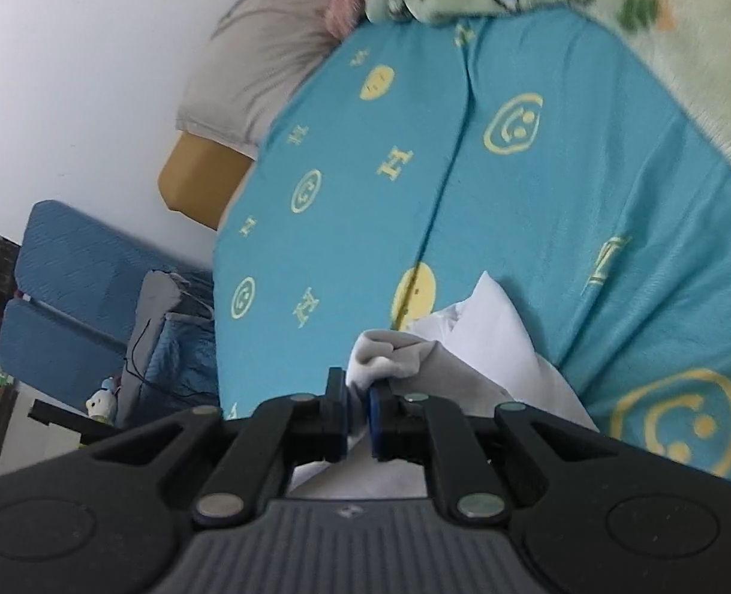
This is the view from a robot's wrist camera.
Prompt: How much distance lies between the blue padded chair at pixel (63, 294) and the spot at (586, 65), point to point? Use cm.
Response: 154.2

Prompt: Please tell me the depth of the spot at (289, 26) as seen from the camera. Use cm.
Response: 86.0

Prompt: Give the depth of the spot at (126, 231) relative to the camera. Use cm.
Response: 126.8

